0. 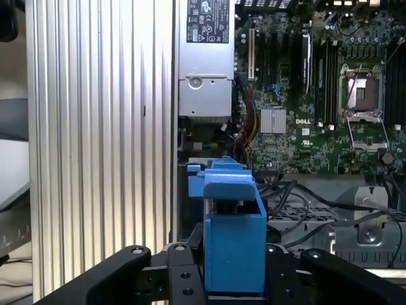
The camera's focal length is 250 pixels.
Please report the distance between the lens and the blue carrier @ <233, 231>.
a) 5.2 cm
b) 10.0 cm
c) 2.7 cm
b)

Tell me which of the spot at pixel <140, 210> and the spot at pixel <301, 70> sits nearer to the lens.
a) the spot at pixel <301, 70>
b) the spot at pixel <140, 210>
a)

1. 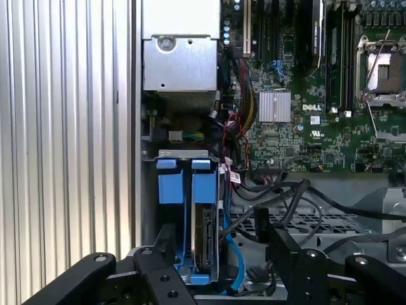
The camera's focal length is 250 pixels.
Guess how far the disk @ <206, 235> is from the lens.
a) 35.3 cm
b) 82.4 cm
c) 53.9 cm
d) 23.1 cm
d)

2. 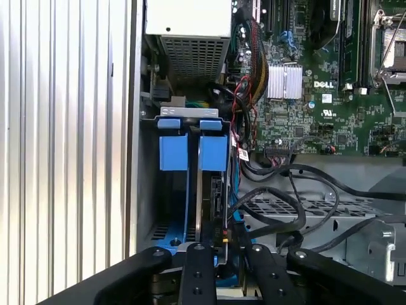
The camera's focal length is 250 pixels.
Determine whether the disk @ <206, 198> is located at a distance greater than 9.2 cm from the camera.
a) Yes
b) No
a)

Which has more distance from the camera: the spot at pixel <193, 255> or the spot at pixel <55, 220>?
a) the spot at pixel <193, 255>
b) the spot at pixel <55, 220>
b)

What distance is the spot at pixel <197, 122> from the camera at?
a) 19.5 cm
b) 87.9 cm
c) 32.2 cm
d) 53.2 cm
a)

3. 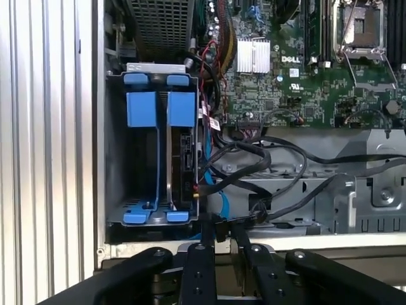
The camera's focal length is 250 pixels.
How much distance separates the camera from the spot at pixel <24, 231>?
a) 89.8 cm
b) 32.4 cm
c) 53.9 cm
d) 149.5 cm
b)

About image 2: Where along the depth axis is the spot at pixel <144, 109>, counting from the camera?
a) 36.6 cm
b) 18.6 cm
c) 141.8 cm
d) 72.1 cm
b)

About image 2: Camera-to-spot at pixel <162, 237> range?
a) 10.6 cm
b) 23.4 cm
b)

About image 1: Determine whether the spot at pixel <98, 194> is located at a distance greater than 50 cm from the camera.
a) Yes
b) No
b)

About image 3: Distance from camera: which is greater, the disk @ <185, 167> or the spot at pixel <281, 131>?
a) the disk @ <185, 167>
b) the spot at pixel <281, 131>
b)

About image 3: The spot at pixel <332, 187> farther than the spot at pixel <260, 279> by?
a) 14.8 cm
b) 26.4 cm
a)

